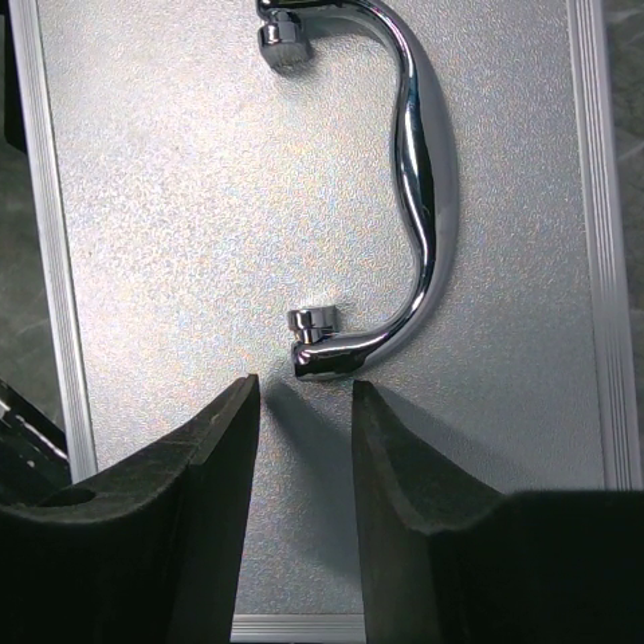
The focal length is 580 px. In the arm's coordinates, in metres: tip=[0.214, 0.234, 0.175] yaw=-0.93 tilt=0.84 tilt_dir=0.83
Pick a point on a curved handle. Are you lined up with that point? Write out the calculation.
Curved handle: pixel (332, 354)
Spot straight below the gripper: (308, 388)
Error right in the image ≈ 0.008 m
Error up in the image ≈ 0.010 m
Image right, in the arm's axes = (cos(yaw), sin(yaw)) = (cos(-0.93), sin(-0.93)) = (0.598, -0.802)
Image up, in the arm's axes = (-sin(yaw), cos(yaw)) = (0.802, 0.598)
Move = error right × image right + error up × image up = 0.008 × (0.598, -0.802) + 0.010 × (0.802, 0.598) = (0.013, 0.000) m
Target = tip + move = (0.214, 0.234) + (0.013, 0.000) = (0.227, 0.234) m
Length of the move = √(0.013² + 0.000²) = 0.013 m
Lined up (within 0.02 m)? 0.013 < 0.02, so yes
